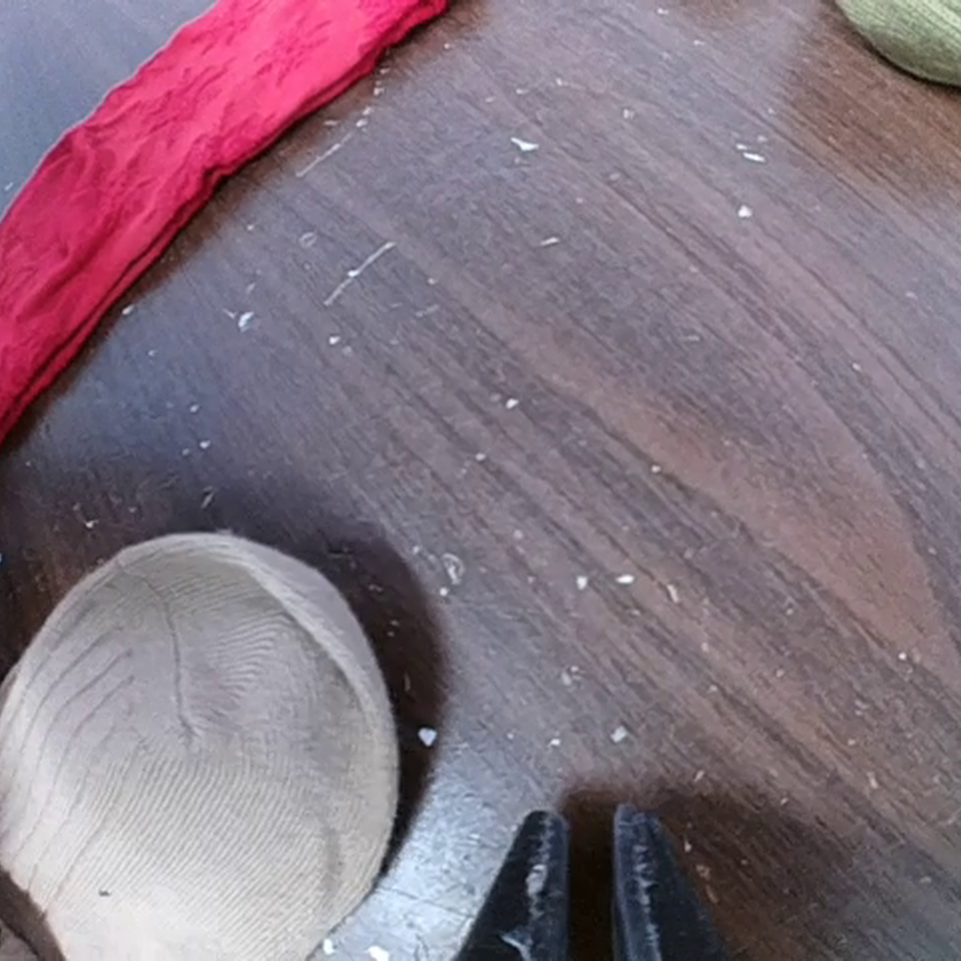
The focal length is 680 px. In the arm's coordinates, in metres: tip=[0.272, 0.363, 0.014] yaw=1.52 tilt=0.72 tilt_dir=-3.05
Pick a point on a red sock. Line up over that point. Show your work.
Red sock: pixel (257, 65)
Where the gripper would land: (592, 837)
Gap right in the image ≈ -0.083 m
Gap up in the image ≈ 0.170 m
Image right, in the arm's axes = (cos(yaw), sin(yaw)) = (cos(1.52), sin(1.52)) = (0.051, 0.999)
Image up, in the arm's axes = (-sin(yaw), cos(yaw)) = (-0.999, 0.051)
Move = gap right × image right + gap up × image up = -0.083 × (0.051, 0.999) + 0.170 × (-0.999, 0.051) = (-0.174, -0.074) m
Target = tip + move = (0.272, 0.363) + (-0.174, -0.074) = (0.098, 0.289) m
Length of the move = √((-0.174)² + (-0.074)²) = 0.189 m
Lined up already (within 0.02 m)? 0.189 ≥ 0.02, so no
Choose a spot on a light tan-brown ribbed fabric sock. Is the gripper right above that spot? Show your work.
Light tan-brown ribbed fabric sock: pixel (177, 785)
Where the gripper would land: (592, 837)
Gap right in the image ≈ -0.068 m
Gap up in the image ≈ 0.004 m
Image right, in the arm's axes = (cos(yaw), sin(yaw)) = (cos(1.52), sin(1.52)) = (0.051, 0.999)
Image up, in the arm's axes = (-sin(yaw), cos(yaw)) = (-0.999, 0.051)
Move = gap right × image right + gap up × image up = -0.068 × (0.051, 0.999) + 0.004 × (-0.999, 0.051) = (-0.007, -0.068) m
Target = tip + move = (0.272, 0.363) + (-0.007, -0.068) = (0.265, 0.295) m
Length of the move = √((-0.007)² + (-0.068)²) = 0.068 m
Lined up (within 0.02 m)? 0.068 ≥ 0.02, so no
